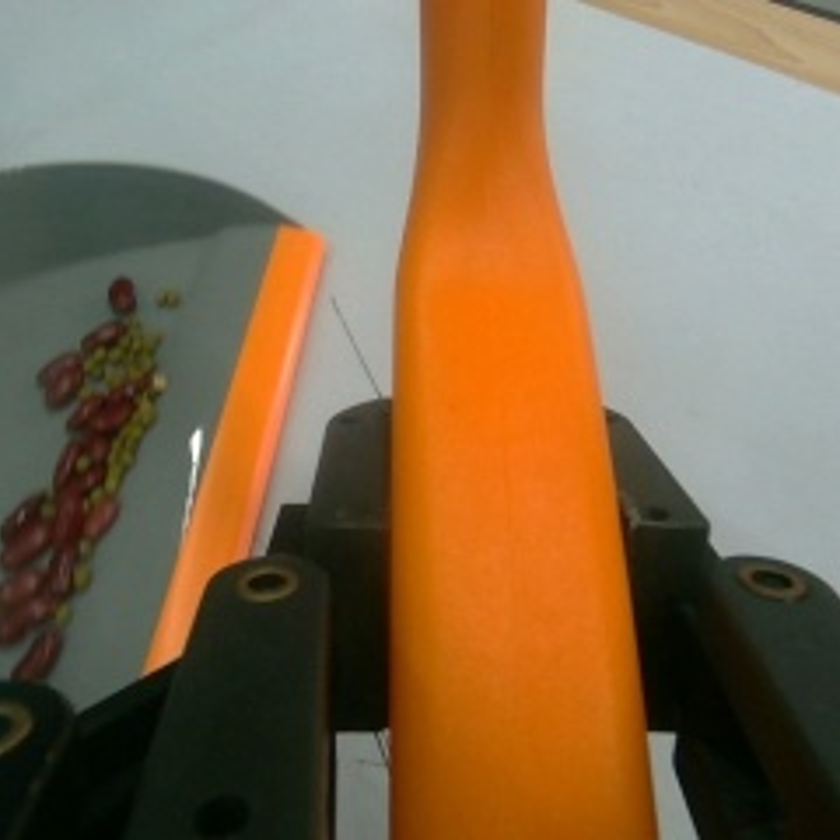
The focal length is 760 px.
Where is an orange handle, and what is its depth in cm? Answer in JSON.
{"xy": [516, 694], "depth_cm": 6.8}
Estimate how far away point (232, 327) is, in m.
0.257
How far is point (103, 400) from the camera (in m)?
0.239
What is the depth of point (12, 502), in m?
0.220
